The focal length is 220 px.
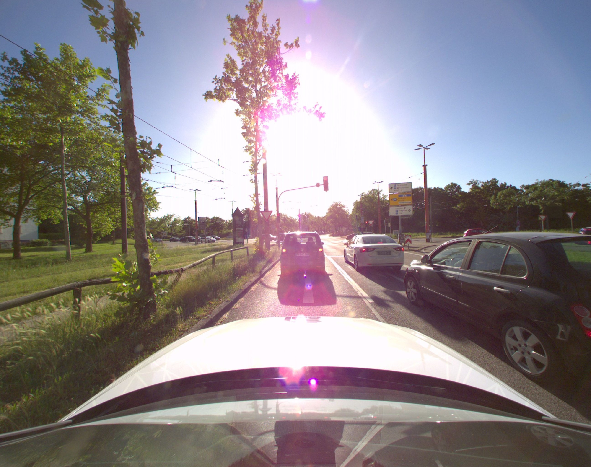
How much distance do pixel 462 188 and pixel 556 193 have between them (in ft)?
123

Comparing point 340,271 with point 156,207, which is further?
point 156,207

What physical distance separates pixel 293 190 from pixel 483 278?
15761mm

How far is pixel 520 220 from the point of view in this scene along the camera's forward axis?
2067 inches

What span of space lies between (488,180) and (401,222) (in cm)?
2511

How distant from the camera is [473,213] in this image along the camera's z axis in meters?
62.5

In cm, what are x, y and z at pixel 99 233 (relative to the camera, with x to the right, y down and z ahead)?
(-3338, 16, 3684)

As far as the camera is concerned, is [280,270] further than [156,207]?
No

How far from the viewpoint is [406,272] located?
4991 mm

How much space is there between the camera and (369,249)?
8.09 metres

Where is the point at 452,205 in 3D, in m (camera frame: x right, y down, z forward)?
(41.07, -7.11, 59.46)

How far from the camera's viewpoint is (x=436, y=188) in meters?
63.3

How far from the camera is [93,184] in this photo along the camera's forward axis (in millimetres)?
23610

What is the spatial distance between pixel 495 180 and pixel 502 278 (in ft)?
260

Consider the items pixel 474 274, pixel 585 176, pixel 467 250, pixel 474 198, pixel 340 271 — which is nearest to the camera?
pixel 474 274

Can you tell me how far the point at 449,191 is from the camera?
216ft

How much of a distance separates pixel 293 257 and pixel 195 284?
12.0ft

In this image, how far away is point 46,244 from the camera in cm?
3705

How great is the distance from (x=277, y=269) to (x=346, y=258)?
3.85 m

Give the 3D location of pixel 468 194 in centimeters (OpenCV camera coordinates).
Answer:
(4903, -1072, 6419)

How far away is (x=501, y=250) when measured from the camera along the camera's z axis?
286 centimetres

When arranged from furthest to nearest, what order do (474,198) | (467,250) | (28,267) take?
(474,198) > (28,267) > (467,250)

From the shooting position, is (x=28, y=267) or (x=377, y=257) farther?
(x=28, y=267)
